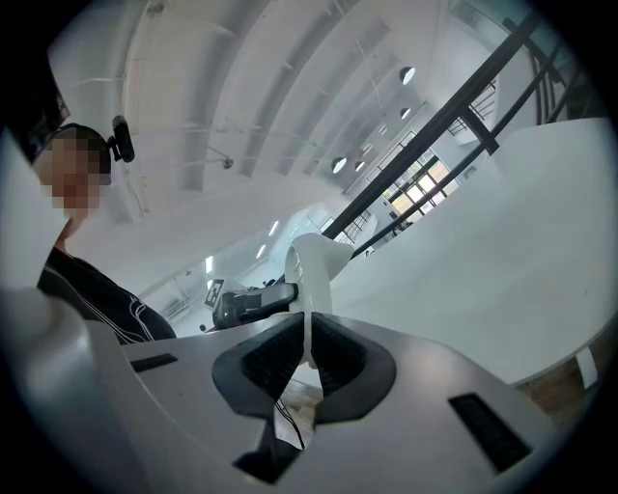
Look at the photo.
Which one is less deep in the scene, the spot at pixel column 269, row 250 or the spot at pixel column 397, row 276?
The spot at pixel column 397, row 276
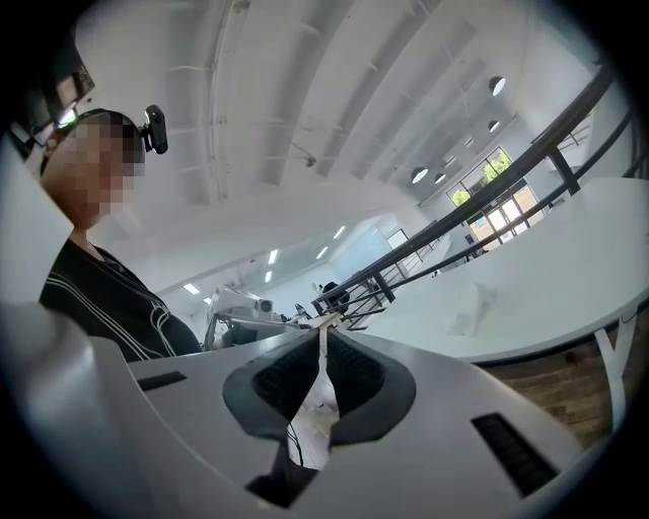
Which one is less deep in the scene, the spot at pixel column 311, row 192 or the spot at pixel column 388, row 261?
The spot at pixel column 388, row 261
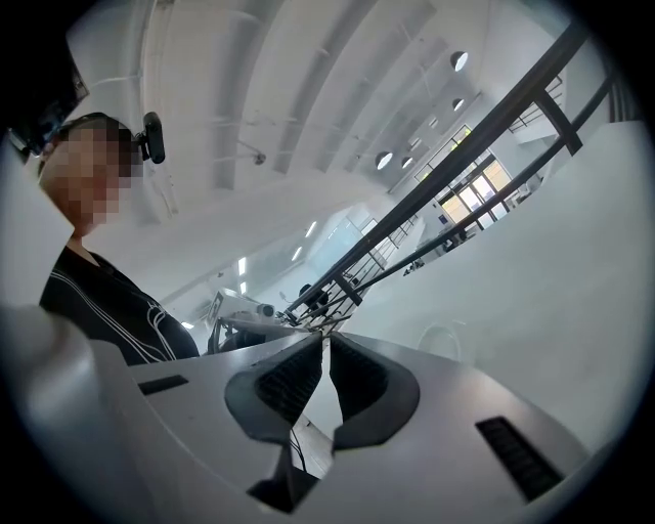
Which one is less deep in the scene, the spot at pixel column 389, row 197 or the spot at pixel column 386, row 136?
The spot at pixel column 386, row 136
